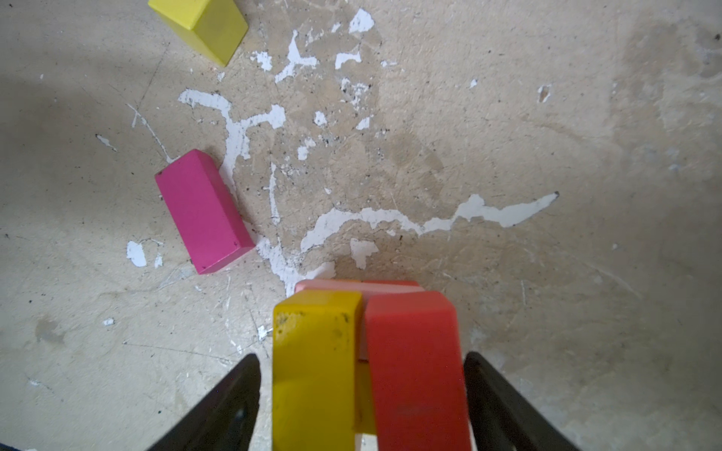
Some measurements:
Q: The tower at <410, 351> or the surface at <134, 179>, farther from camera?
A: surface at <134, 179>
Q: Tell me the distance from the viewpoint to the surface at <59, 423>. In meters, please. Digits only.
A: 0.157
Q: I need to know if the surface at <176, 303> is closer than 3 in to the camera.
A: Nope
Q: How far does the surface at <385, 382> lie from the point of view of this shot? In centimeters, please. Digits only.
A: 7.9
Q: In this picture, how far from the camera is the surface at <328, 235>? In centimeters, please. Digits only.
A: 14.7
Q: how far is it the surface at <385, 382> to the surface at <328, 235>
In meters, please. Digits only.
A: 0.083
